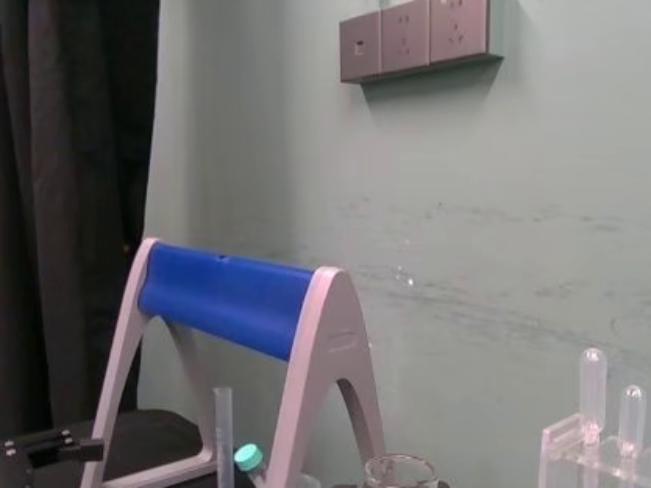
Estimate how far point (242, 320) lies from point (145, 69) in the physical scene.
~88.1 cm
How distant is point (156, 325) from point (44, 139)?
~64.0 cm
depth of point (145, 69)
~123.3 cm
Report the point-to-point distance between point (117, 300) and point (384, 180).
~47.7 cm
